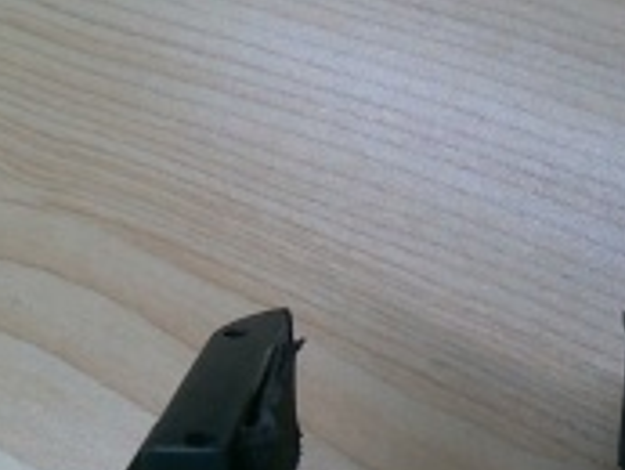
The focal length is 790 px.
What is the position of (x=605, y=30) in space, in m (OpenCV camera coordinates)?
(0.051, -0.035, 0.135)

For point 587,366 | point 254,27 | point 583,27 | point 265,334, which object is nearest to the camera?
point 265,334

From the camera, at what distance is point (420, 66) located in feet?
0.477

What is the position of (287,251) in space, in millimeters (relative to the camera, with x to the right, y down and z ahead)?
(-4, 3, 141)

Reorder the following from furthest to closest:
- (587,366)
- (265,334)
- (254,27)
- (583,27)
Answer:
(254,27) > (583,27) > (587,366) > (265,334)

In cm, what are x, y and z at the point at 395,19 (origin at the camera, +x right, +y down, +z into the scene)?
(1.6, -4.0, 15.1)

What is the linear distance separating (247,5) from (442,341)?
0.082 metres

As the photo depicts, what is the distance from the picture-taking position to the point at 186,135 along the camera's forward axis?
0.519ft

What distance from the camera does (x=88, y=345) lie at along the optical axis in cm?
14.8

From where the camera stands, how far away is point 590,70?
13.3 centimetres

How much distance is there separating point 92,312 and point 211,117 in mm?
44

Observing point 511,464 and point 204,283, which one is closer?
point 511,464

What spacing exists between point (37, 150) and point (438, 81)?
0.276 ft

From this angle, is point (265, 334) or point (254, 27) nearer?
point (265, 334)

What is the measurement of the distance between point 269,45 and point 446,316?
67mm

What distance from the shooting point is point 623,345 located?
114 millimetres

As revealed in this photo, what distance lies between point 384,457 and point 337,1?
88 mm

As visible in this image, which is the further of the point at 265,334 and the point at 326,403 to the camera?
the point at 326,403

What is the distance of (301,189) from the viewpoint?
14.5 centimetres

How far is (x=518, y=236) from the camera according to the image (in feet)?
0.415

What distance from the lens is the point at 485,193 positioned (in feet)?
0.431

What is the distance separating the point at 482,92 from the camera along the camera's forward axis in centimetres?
13.9

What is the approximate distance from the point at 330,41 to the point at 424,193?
0.039 m
